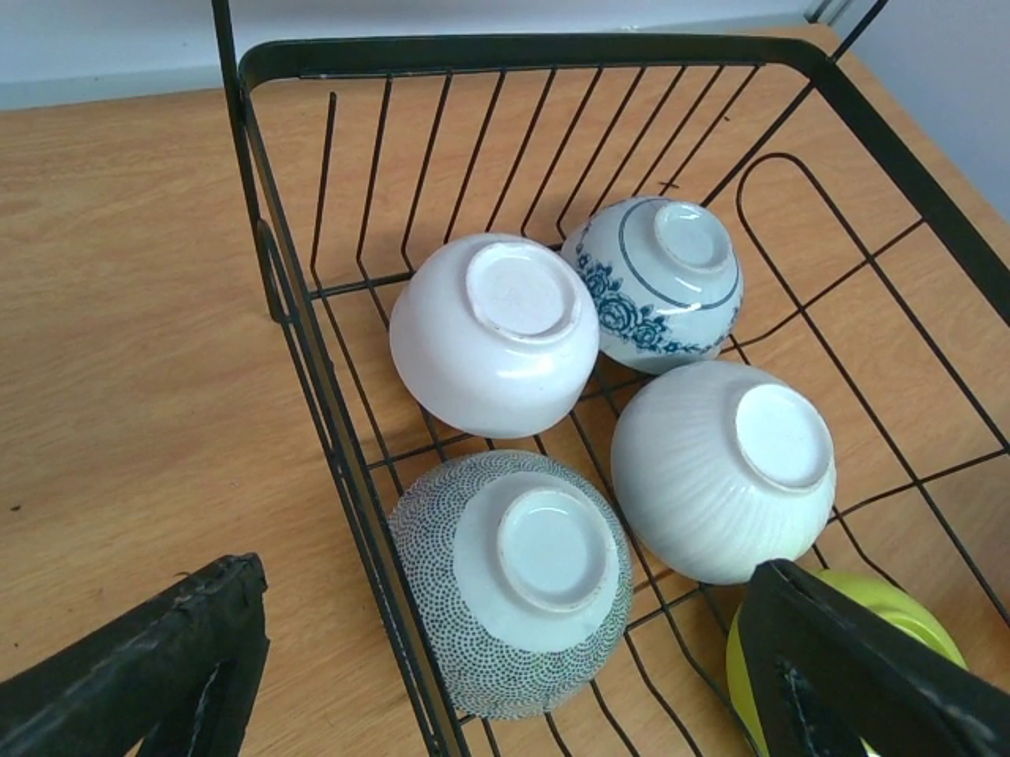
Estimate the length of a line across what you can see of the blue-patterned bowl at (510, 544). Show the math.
Real size ≈ 10.3 cm
Opposite edges: (479, 454), (566, 699)
Apparent size = √((566 - 479)² + (699 - 454)²) = 260 px
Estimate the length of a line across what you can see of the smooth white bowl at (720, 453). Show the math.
Real size ≈ 10.6 cm
Opposite edges: (625, 512), (826, 424)
Apparent size = √((826 - 625)² + (512 - 424)²) = 219 px
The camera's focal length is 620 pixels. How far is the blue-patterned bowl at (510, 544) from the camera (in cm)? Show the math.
Depth = focal length · real size / apparent size = 620 · 10.3 / 260 = 24.6 cm
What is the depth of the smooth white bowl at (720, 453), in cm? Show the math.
Depth = focal length · real size / apparent size = 620 · 10.6 / 219 = 30.0 cm
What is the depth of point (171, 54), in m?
0.400
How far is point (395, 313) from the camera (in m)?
0.312
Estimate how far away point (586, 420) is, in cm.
35.7
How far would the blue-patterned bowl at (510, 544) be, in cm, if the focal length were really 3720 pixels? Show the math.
Depth = focal length · real size / apparent size = 3720 · 10.3 / 260 = 147.4 cm
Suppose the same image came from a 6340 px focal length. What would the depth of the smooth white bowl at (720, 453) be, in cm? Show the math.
Depth = focal length · real size / apparent size = 6340 · 10.6 / 219 = 306.9 cm
